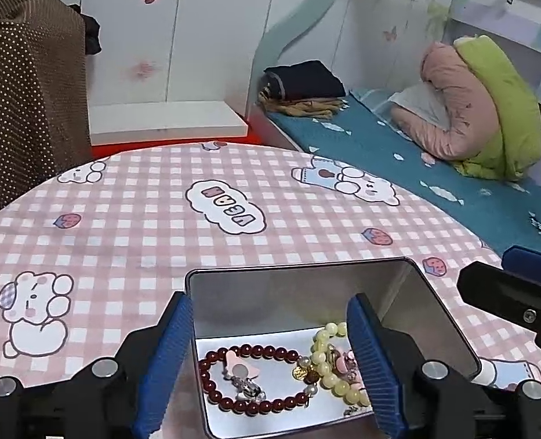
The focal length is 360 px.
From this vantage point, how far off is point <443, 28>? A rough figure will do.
Approx. 169 centimeters
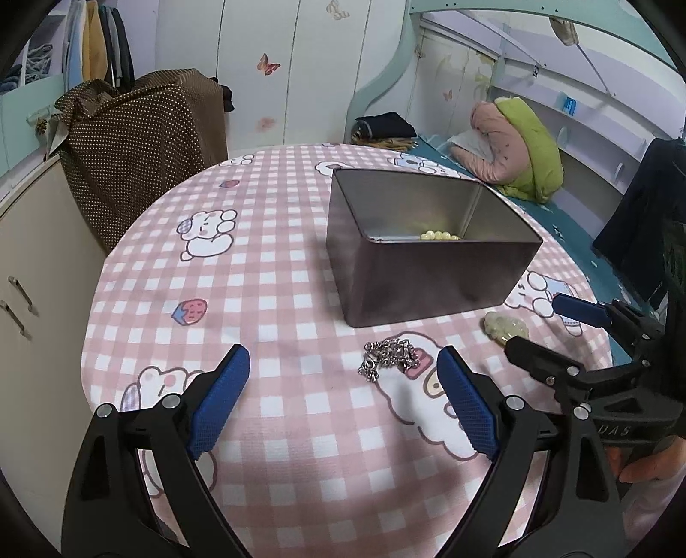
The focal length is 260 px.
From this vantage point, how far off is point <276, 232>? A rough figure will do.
Approx. 23 centimeters
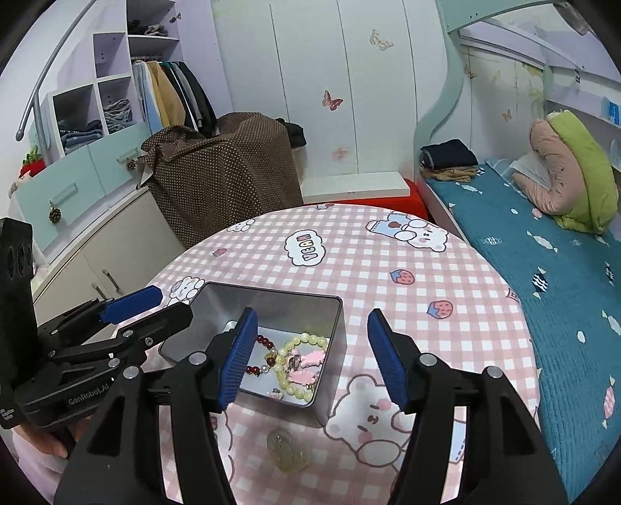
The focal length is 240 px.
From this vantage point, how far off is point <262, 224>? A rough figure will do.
Approx. 45 centimeters
